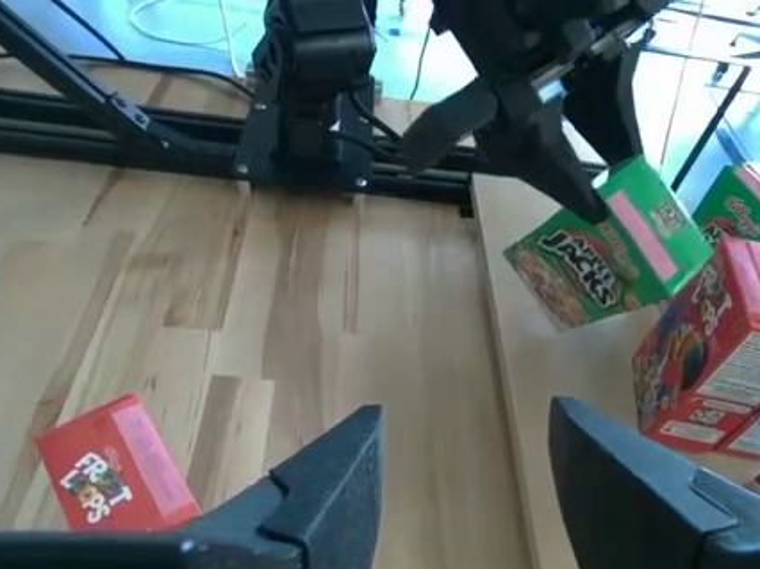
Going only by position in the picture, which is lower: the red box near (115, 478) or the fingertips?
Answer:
the red box near (115, 478)
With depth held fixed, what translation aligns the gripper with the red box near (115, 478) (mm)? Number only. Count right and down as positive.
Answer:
(-130, +84)
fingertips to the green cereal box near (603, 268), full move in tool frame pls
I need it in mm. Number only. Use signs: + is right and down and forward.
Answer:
(+101, +36, +237)
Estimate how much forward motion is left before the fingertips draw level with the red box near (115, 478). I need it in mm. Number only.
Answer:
97
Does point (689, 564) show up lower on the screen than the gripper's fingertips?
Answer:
yes
